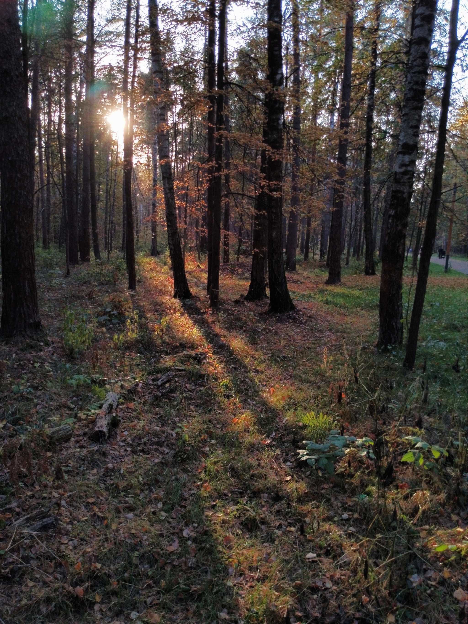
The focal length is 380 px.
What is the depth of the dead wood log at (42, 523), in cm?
324.6
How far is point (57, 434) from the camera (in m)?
4.410
